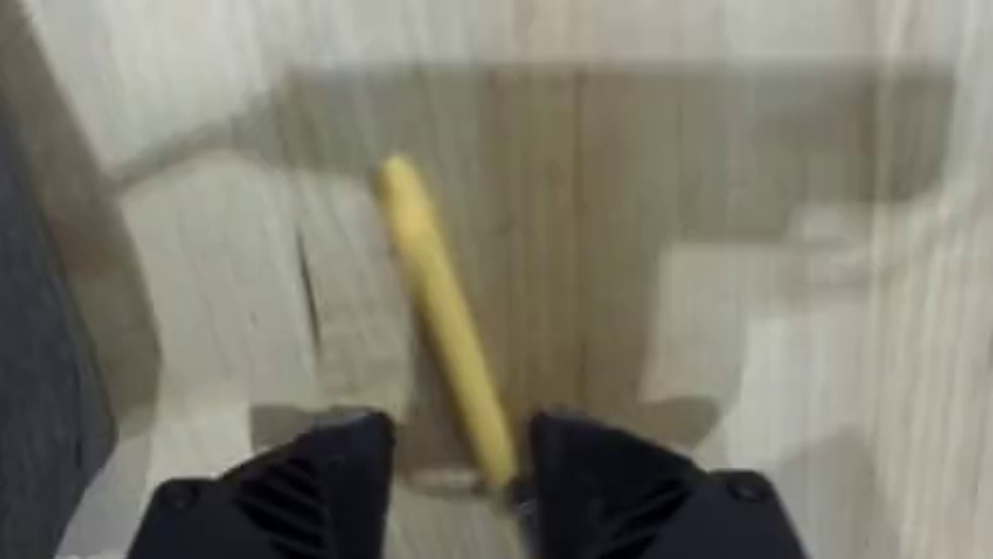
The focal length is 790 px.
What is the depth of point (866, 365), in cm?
20.2
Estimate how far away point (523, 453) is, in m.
0.208
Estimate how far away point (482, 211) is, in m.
0.188
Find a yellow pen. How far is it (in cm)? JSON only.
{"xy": [447, 326], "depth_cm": 19.3}
